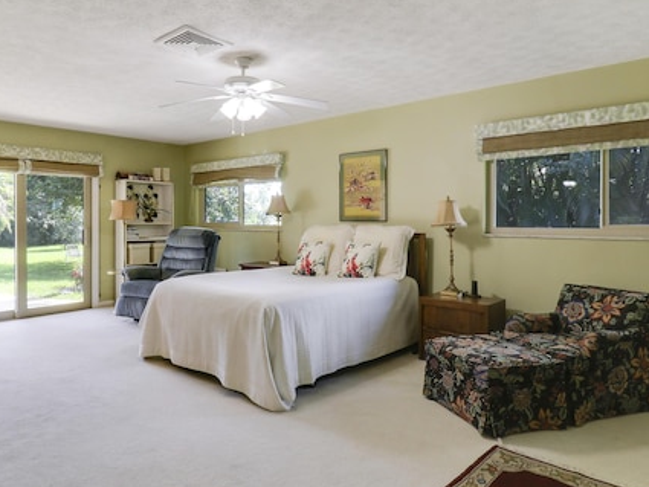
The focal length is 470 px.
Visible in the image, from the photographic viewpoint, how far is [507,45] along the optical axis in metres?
3.30

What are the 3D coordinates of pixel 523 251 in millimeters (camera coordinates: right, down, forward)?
(1672, 66, 4195)

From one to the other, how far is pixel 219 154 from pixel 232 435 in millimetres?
4849

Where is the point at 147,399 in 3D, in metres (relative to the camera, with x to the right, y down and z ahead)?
(-1.20, 1.05, 3.11)

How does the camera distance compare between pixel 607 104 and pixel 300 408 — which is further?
pixel 607 104

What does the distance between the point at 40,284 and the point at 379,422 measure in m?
4.90

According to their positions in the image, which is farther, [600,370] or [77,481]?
[600,370]

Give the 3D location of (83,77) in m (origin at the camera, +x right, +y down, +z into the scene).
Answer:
(-1.99, -1.37, 3.76)

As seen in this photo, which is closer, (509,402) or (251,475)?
(251,475)

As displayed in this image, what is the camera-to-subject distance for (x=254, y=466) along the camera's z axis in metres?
2.31

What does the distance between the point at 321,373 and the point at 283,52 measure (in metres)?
2.30

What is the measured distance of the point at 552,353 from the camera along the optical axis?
9.56 feet

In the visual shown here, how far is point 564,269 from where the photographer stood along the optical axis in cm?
401

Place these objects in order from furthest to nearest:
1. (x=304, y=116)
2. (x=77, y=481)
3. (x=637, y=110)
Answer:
(x=304, y=116) → (x=637, y=110) → (x=77, y=481)

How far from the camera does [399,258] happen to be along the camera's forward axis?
439 cm

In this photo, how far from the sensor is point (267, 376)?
9.84 feet

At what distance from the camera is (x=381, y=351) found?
157 inches

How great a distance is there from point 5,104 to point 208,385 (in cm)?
362

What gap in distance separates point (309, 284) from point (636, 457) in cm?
224

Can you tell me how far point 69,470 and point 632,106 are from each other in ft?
14.0

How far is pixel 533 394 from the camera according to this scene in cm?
278

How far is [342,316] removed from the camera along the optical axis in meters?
3.61

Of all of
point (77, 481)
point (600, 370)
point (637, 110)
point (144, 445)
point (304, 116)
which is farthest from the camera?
point (304, 116)
